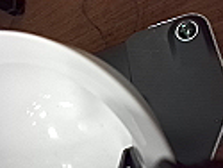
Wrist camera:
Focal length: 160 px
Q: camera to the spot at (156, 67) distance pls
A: About 43.7 cm from the camera.
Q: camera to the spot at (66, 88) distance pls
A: About 14.2 cm from the camera.
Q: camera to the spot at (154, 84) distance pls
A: About 43.1 cm from the camera.
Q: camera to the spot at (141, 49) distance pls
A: About 47.0 cm from the camera.
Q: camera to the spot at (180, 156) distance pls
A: About 36.4 cm from the camera.
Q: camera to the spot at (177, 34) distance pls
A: About 41.8 cm from the camera.
